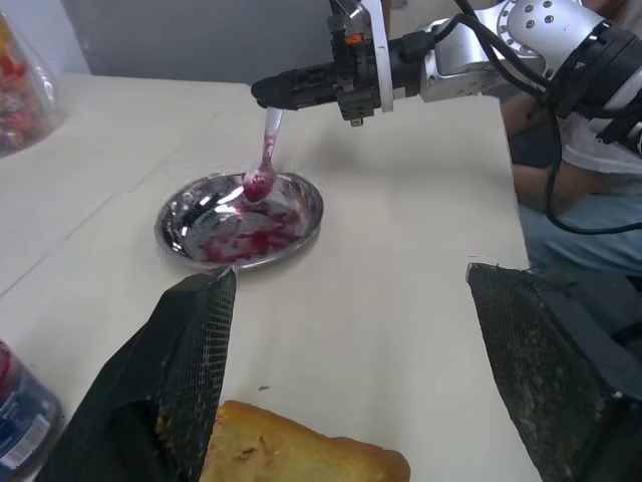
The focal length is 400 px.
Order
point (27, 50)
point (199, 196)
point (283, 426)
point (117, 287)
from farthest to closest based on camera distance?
point (27, 50), point (199, 196), point (117, 287), point (283, 426)

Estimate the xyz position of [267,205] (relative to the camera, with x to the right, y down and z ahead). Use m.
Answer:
(-0.049, -0.036, 0.367)

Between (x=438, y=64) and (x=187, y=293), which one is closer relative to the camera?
(x=187, y=293)

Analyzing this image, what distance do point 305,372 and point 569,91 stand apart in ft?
0.866

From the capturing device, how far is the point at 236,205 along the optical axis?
0.367 m

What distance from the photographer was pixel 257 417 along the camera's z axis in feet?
0.670

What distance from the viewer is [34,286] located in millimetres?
310

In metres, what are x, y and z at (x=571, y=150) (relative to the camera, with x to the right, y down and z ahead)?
(0.467, -0.177, 0.732)

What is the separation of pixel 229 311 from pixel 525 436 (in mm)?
69

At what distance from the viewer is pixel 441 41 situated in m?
0.292

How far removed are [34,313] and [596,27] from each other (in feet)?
1.446

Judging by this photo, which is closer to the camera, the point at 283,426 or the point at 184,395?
the point at 184,395

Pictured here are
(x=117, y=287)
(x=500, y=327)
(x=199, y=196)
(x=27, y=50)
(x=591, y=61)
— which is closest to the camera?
(x=500, y=327)

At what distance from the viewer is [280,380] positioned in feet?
0.782

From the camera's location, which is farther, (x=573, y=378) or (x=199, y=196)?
(x=199, y=196)

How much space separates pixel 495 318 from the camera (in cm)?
8.9

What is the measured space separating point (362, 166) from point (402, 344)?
228 mm

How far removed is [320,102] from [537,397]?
1.006 ft

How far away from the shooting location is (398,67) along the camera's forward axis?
12.02 inches

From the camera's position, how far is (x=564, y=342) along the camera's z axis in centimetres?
6.4

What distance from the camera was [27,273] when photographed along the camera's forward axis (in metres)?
0.322

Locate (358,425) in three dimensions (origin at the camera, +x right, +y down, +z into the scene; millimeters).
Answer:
(21, 99, 216)

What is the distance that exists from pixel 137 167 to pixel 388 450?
1.308 feet
